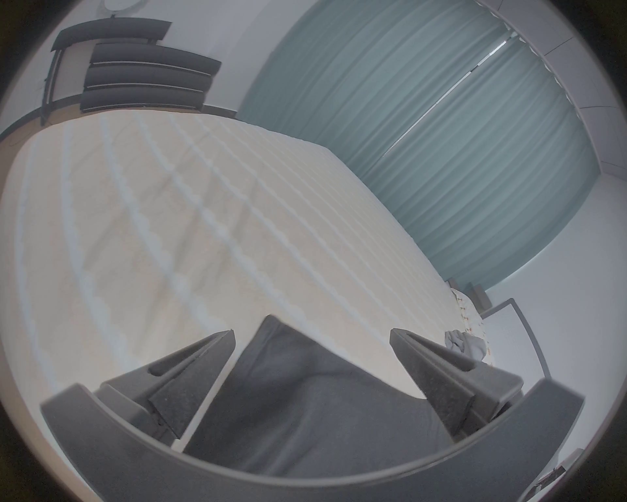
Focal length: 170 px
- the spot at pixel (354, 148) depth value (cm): 129.4
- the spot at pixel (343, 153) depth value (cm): 134.6
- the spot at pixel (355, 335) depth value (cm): 23.6
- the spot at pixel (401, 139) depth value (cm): 111.3
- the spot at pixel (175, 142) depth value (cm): 22.4
